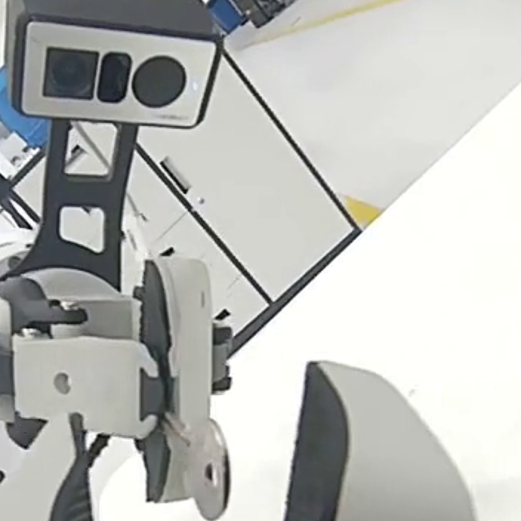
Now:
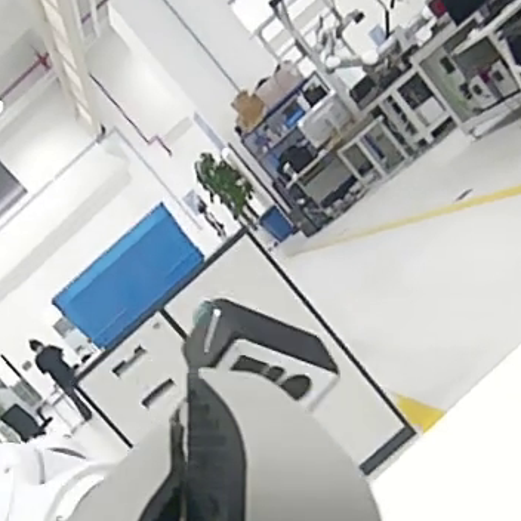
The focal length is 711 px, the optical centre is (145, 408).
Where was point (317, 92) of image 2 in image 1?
out of view
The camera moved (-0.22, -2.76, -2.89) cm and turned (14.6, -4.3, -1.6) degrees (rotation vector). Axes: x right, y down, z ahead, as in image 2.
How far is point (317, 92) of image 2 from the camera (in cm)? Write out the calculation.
Same point in image 1: out of view, so can't triangulate
Depth by eye ~ 599.6 cm
